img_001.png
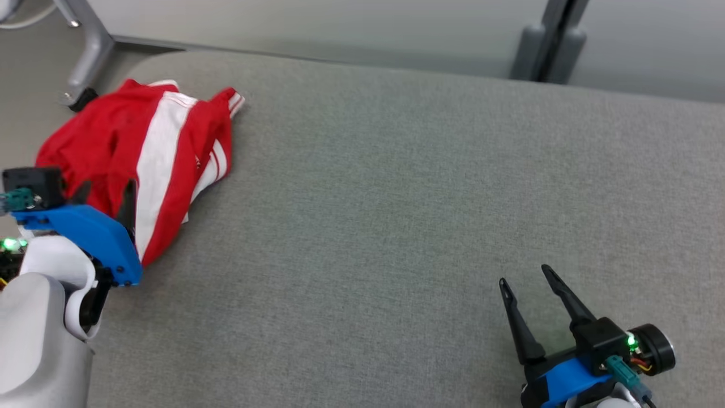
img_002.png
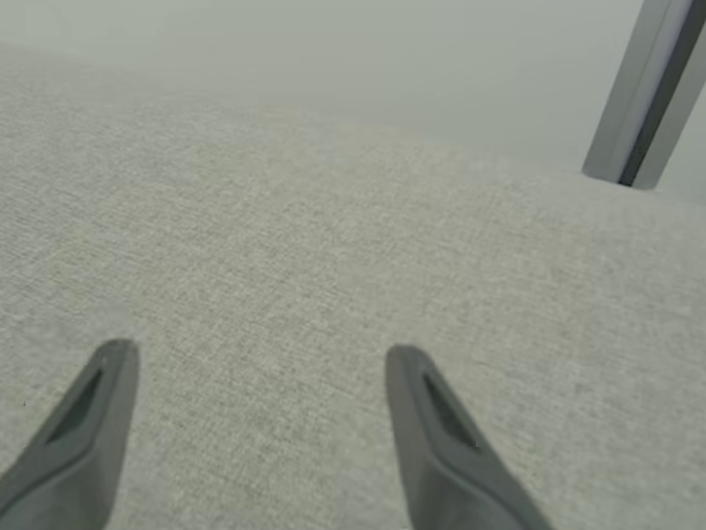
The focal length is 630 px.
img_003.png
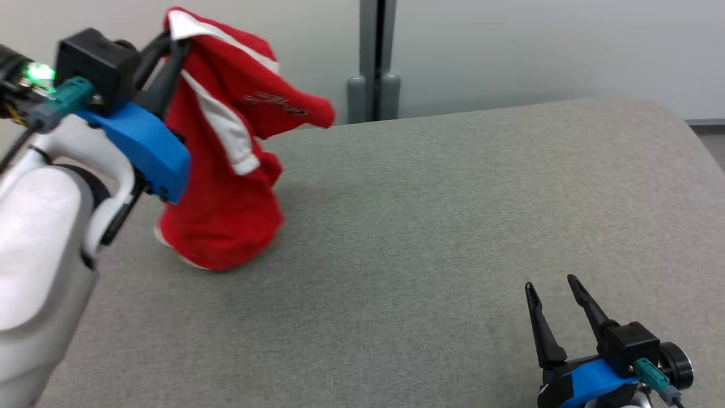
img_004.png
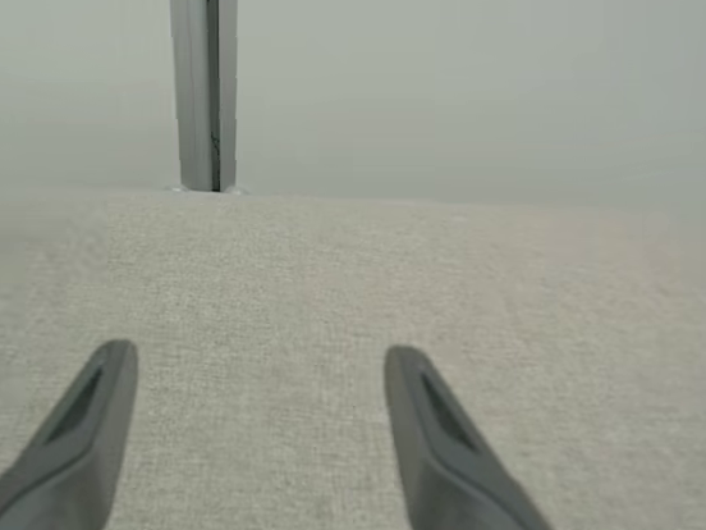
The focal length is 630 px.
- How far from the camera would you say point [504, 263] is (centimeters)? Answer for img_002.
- 23.9 centimetres.
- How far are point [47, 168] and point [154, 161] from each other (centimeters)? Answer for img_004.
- 12.6 centimetres.
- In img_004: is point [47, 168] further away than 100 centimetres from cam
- No.
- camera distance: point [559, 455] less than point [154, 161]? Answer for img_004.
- Yes.
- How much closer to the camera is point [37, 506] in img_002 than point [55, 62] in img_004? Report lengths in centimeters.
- 57.6 centimetres.
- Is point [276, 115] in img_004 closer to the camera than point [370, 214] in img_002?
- No.
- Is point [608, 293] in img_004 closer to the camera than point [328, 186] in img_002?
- No.
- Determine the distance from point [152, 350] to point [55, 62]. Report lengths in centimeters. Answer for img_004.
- 52.0 centimetres.
